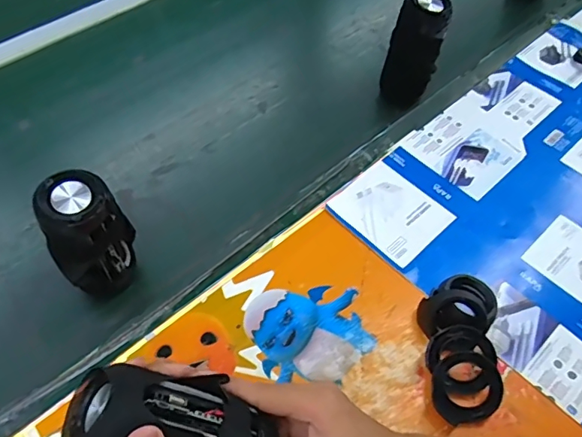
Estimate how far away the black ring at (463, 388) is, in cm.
45.8
